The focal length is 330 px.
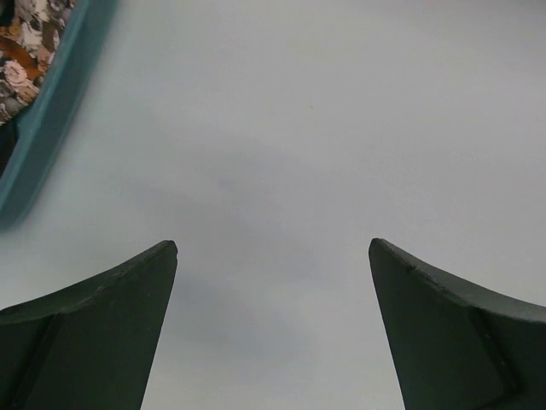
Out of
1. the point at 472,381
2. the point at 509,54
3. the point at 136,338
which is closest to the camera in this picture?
the point at 472,381

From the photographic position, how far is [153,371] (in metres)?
0.31

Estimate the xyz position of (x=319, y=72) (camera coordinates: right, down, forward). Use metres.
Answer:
(0.041, -0.126, 0.312)

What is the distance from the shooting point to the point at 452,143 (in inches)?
12.13

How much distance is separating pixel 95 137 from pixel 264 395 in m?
0.29

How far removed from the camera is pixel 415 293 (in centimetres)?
10.1

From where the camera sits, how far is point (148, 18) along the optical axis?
0.32 m

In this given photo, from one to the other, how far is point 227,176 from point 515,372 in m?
0.28

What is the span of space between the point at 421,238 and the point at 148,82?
29.7 centimetres

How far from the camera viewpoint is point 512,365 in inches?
2.39

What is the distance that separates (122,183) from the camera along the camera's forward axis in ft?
1.04

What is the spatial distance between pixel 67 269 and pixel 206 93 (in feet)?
0.70

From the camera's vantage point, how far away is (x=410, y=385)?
0.11m

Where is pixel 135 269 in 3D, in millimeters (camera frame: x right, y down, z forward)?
(-45, 20, 107)

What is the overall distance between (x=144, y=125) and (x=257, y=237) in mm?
151

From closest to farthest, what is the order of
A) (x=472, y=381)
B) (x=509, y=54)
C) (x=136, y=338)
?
(x=472, y=381), (x=136, y=338), (x=509, y=54)

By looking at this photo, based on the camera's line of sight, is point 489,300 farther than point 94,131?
No

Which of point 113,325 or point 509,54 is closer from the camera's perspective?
point 113,325

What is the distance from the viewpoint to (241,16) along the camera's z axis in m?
0.31

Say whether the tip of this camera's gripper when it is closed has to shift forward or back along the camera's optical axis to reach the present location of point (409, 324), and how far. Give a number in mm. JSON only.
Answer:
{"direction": "back", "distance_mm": 44}

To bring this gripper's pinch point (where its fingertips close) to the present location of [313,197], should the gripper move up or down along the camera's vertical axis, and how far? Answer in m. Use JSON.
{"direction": "up", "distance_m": 0.026}

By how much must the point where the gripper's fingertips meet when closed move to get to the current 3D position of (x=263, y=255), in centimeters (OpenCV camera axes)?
(-0.9, 2.8, 16.3)

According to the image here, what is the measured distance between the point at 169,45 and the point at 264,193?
6.57 inches

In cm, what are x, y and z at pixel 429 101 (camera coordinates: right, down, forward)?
(14.4, -9.8, 30.9)

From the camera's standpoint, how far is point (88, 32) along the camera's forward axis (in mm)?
287

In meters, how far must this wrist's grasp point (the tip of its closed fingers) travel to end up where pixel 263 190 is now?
0.17

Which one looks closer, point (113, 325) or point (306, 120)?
point (113, 325)
